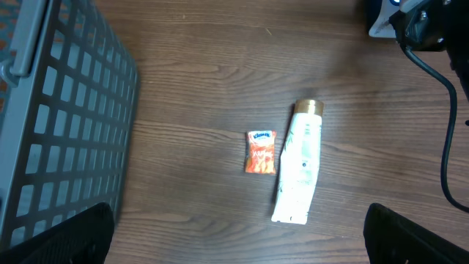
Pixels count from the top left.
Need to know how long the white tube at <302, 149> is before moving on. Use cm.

20.8 centimeters

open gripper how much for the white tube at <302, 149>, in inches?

2.4 inches

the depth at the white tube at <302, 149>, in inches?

15.7 inches

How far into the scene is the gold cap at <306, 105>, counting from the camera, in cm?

41.1 centimeters

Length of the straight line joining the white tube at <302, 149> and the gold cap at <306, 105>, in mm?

76 millimeters

